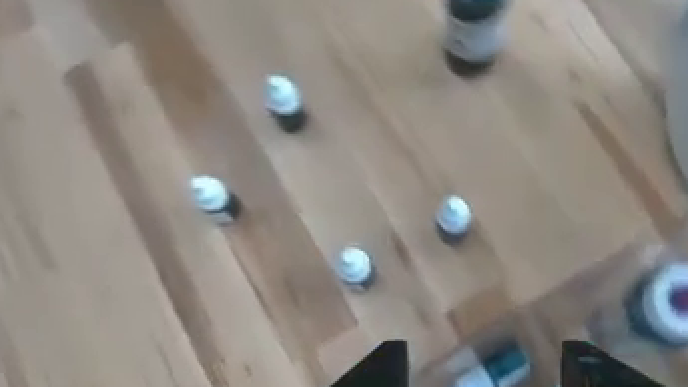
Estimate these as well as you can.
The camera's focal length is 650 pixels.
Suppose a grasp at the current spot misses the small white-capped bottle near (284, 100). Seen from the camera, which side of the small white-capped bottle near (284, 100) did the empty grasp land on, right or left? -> Right
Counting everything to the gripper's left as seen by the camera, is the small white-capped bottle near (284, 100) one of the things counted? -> Yes
